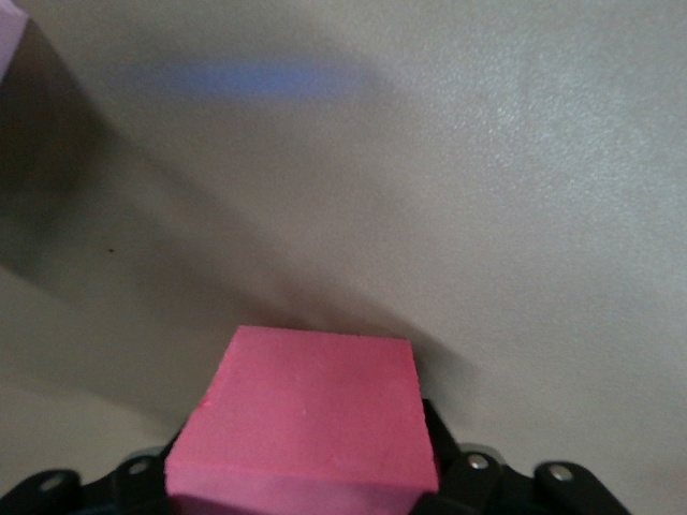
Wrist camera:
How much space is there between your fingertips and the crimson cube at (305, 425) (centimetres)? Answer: It's 6.8 cm.
